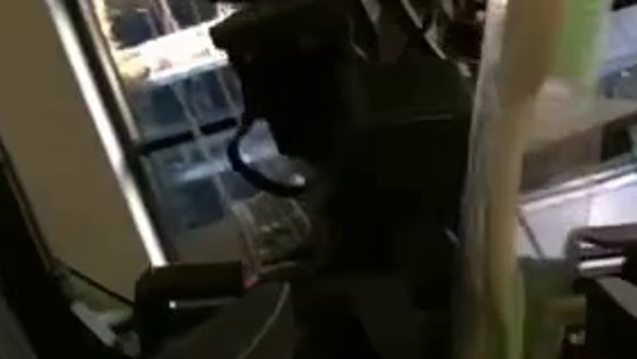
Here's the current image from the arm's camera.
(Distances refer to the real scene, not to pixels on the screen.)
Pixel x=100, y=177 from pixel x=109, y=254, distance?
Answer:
1.3 feet
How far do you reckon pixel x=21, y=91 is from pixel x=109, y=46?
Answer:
1.5 feet
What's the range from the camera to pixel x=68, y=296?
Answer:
2.0 feet
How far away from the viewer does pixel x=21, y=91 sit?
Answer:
11.5 feet
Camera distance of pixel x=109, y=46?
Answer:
12.1 feet
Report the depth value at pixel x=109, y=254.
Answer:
12.1 feet
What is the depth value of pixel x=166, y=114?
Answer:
12.3 feet
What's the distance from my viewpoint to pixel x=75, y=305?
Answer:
2.0 feet
